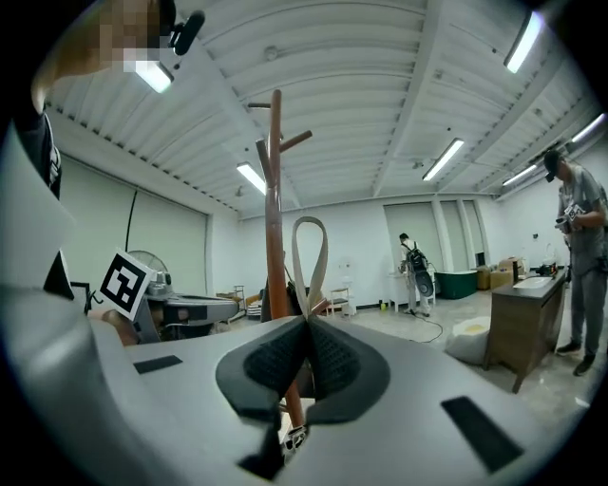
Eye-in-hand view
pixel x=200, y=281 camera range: 3.5 m
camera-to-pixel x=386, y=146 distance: 2.4 m
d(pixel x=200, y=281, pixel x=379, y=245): 5.2 m
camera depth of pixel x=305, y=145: 2.4 m
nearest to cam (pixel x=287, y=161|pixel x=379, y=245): pixel x=287, y=161
